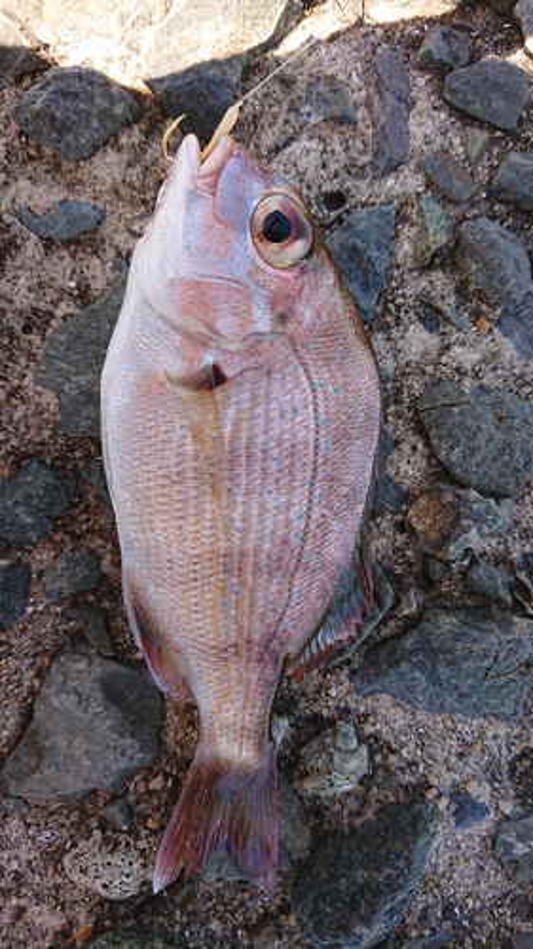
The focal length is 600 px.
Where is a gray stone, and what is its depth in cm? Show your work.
Pixel: (80, 363)
Endpoints: (65, 433), (124, 268)
Size in the image = sqrt((124 - 65)^2 + (433 - 268)^2) = 175 px
Physical size: about 5.8 cm
Depth = focal length * physical size / size in the image = 600 * 5.8 / 175 = 19.9 cm
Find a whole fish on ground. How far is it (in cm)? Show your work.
Pixel: (239, 477)
Endpoints: (234, 141), (239, 864)
Size in the image = sqrt((239 - 234)^2 + (864 - 141)^2) = 723 px
Physical size: about 19.6 cm
Depth = focal length * physical size / size in the image = 600 * 19.6 / 723 = 16.3 cm
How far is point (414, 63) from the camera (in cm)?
20.0
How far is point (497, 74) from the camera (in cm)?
19.8
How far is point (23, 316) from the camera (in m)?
0.195
